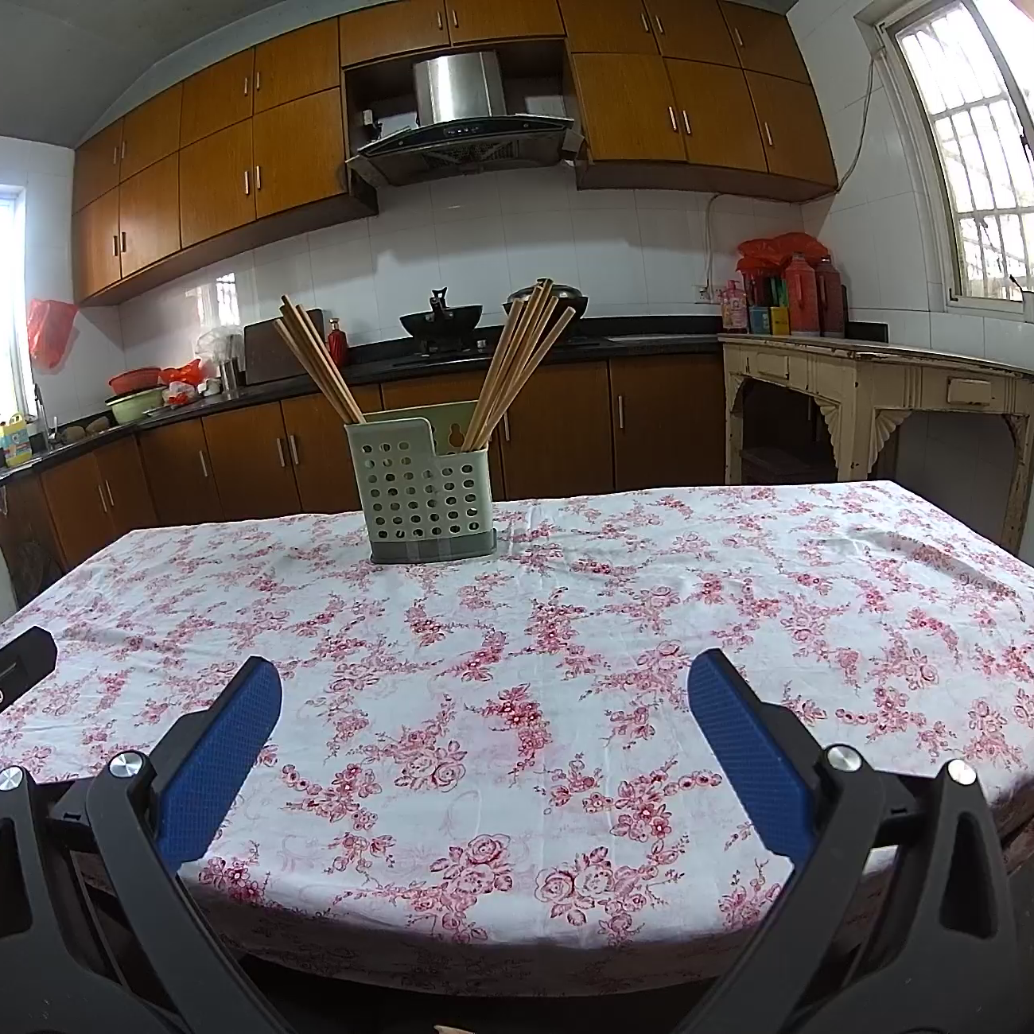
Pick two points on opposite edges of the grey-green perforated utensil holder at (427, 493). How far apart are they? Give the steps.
Actual size ~ 12.6 cm
Edge pixels: (359, 492), (488, 476)
Size in pixels = sqrt((488 - 359)**2 + (492 - 476)**2) = 130 px
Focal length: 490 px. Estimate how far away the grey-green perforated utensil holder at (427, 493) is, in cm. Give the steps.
Depth = focal length * actual size / size in pixels = 490 * 12.6 / 130 = 47.5 cm
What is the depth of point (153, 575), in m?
0.50
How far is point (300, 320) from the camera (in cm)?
39.1
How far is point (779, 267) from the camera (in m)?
1.58
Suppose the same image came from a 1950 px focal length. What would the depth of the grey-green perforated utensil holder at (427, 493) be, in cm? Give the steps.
Depth = focal length * actual size / size in pixels = 1950 * 12.6 / 130 = 189.0 cm
